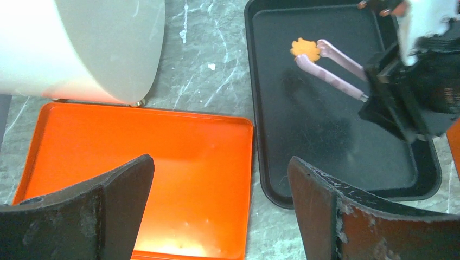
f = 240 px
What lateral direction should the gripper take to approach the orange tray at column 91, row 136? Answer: Left.
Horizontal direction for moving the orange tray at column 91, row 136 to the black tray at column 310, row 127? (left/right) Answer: Right.
